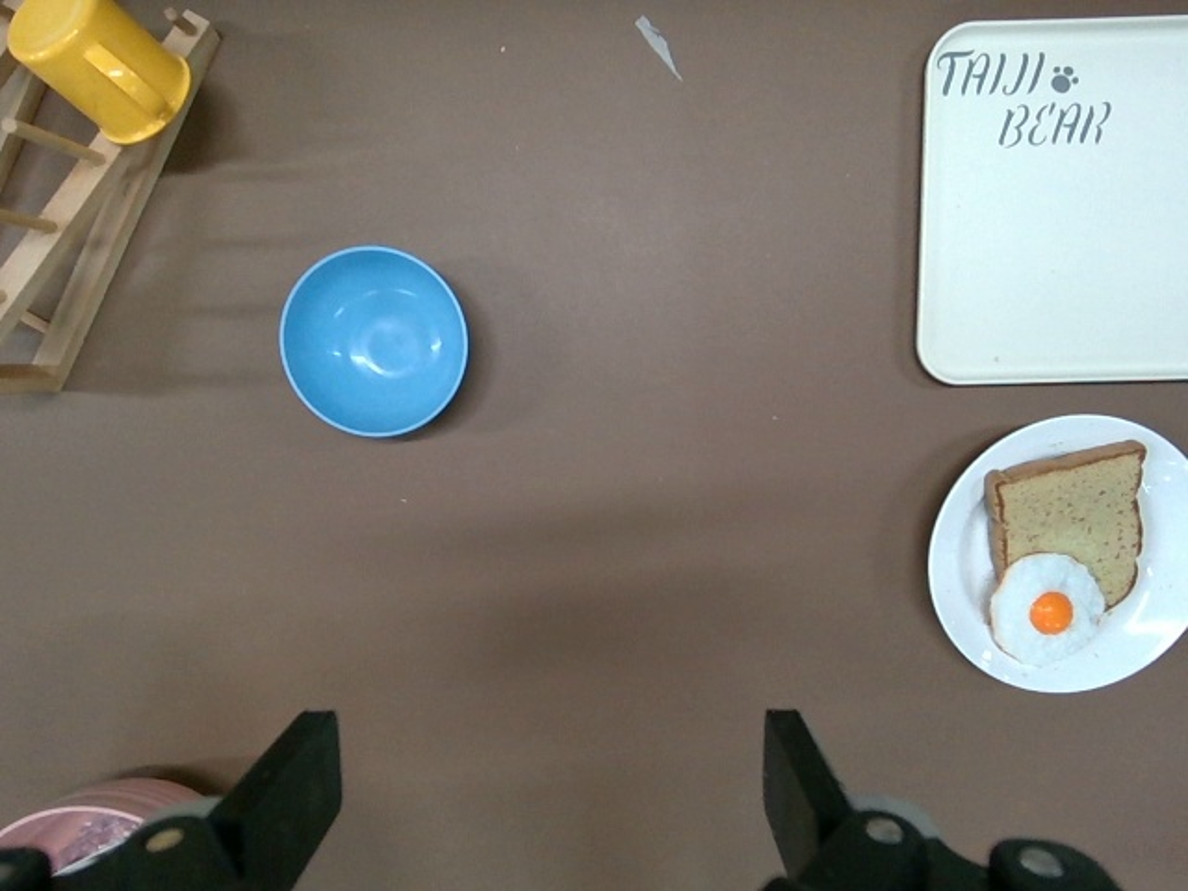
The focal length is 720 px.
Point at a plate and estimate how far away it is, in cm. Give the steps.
Location: (1136, 632)
Edge pixels: (1058, 418), (1058, 691)
Size in pixels = 691 − 418 = 273 px
True size ≈ 22.0 cm
Distance = focal length × true size ÷ size in pixels = 720 × 22.0 ÷ 273 = 58.0 cm
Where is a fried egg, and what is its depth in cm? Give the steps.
Location: (1045, 604)
Edge pixels: (994, 634), (1093, 579)
Size in pixels = √((1093 − 994)² + (634 − 579)²) = 113 px
True size ≈ 8.1 cm
Distance = focal length × true size ÷ size in pixels = 720 × 8.1 ÷ 113 = 51.6 cm
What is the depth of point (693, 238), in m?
0.55
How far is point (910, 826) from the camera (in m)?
0.10
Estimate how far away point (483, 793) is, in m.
0.61
